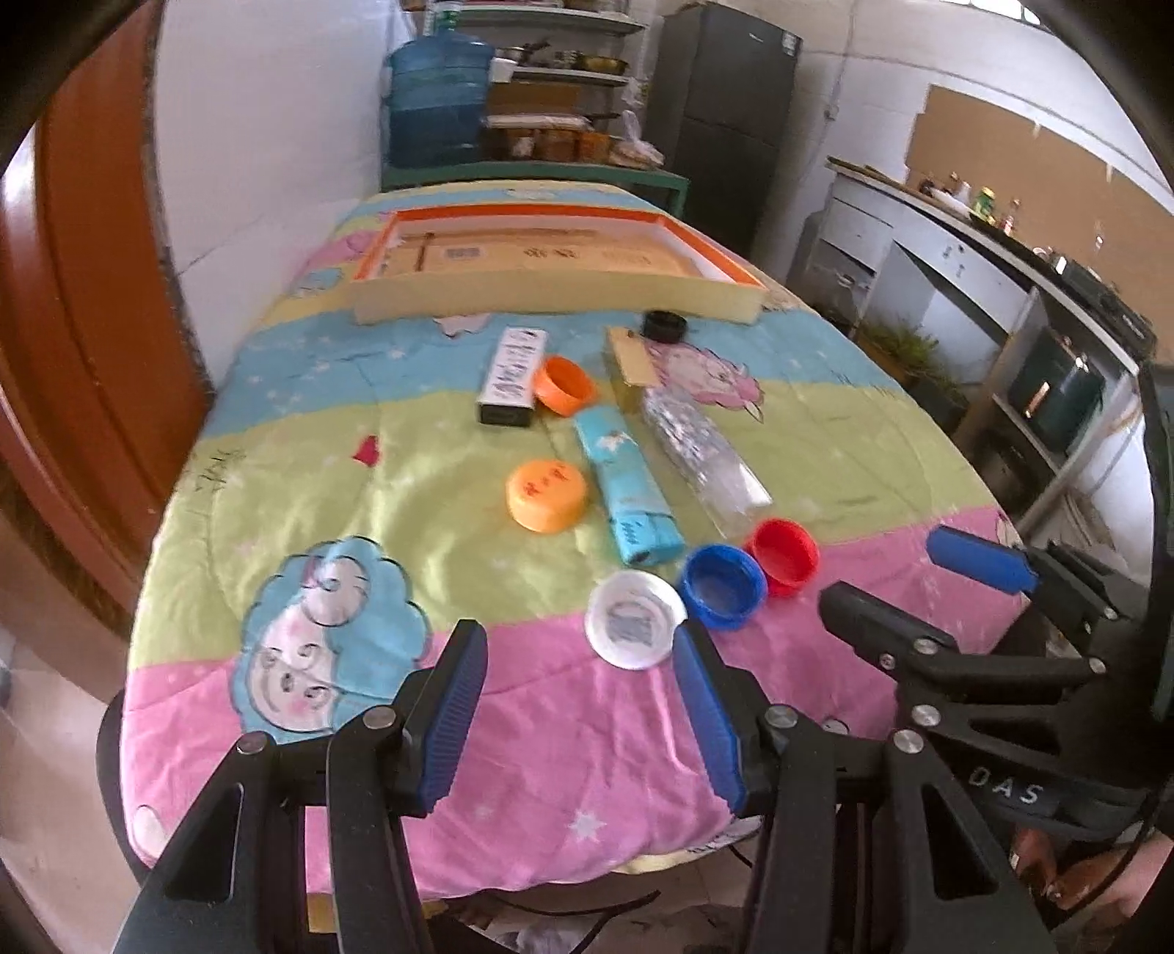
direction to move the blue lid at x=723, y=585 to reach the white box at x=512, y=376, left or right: left
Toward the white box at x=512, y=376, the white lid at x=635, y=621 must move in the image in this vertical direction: up.
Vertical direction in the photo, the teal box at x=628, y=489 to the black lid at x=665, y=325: up.
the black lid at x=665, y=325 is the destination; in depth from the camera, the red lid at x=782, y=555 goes farther
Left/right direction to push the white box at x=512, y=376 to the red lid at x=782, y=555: right.
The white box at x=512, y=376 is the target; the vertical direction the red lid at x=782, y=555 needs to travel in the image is up.
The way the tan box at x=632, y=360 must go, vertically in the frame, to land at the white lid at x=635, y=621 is down.
